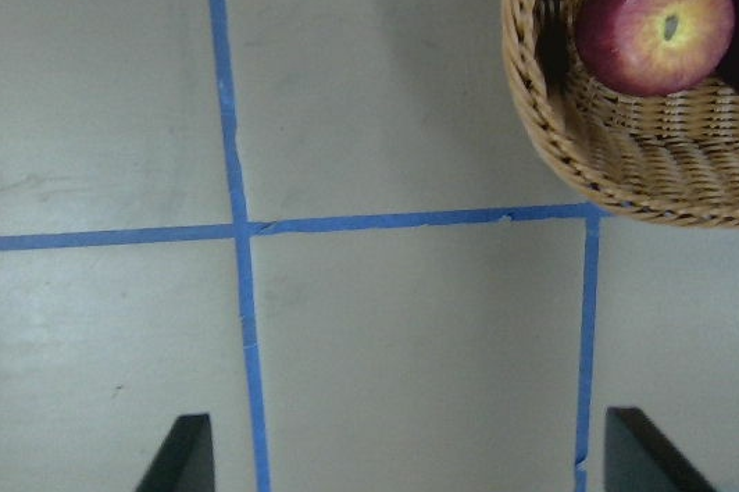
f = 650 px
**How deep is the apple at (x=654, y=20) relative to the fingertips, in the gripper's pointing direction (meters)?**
0.19 meters.

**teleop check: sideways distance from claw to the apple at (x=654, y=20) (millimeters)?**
140 millimeters to the right, approximately.

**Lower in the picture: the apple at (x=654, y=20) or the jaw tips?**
The jaw tips are lower in the picture.

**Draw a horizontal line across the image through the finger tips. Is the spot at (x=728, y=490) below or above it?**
The spot at (x=728, y=490) appears below the finger tips in the image.

